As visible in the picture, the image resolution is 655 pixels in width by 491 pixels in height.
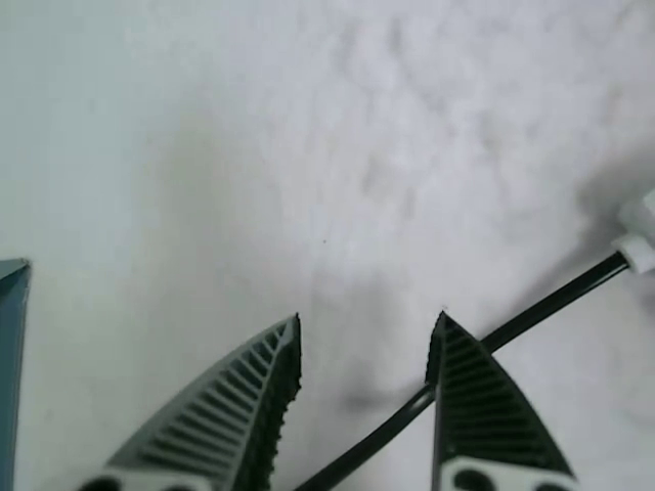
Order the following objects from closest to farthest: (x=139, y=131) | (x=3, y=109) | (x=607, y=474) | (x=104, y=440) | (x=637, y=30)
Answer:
1. (x=607, y=474)
2. (x=637, y=30)
3. (x=104, y=440)
4. (x=139, y=131)
5. (x=3, y=109)

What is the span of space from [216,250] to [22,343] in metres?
0.108

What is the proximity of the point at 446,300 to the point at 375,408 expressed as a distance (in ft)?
0.143

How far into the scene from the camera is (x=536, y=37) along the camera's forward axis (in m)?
0.162

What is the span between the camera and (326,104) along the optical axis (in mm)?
185

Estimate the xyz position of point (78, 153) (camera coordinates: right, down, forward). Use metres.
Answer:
(-0.123, -0.045, 0.226)

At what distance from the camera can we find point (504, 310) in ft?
0.486

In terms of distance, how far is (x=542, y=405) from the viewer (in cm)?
13.9

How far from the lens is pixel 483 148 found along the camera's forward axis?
6.33 inches

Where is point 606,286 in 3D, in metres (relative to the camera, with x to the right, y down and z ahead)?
(0.083, 0.012, 0.140)

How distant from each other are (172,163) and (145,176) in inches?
0.58

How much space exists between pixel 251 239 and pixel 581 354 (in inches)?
4.78

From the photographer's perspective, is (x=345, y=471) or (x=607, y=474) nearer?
(x=607, y=474)

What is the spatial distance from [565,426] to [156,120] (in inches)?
7.96

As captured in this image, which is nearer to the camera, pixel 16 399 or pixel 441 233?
pixel 441 233

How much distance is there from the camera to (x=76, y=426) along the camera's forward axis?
0.635 feet

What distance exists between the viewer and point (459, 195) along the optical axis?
0.160 metres

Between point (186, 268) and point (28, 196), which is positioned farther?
point (28, 196)

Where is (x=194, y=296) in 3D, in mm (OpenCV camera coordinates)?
(-55, 21, 188)

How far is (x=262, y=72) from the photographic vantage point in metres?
0.200

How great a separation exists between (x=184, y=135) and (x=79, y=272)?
0.258 feet

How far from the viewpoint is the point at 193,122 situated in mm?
207

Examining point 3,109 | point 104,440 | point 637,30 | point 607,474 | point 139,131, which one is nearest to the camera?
point 607,474
